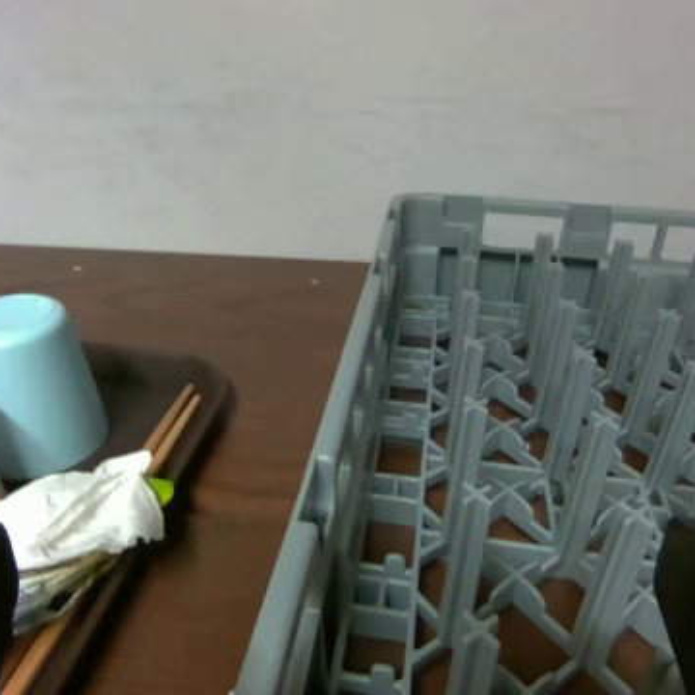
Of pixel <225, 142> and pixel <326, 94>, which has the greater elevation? pixel <326, 94>
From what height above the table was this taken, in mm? 248
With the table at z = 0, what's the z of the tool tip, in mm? 169
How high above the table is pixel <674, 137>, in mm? 130
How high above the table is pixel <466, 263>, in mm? 56
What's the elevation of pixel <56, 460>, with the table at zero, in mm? 17
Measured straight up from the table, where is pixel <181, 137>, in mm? 112
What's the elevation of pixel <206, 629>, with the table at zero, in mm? 0
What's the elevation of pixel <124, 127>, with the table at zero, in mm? 118
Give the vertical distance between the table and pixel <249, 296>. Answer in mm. 0
